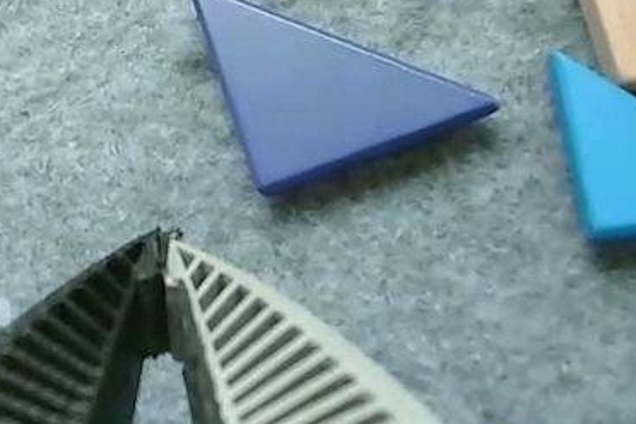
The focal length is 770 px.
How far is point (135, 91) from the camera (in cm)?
16.7
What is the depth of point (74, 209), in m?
0.16
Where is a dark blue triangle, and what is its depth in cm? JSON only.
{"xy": [320, 105], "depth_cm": 14.6}
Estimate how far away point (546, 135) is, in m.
0.14
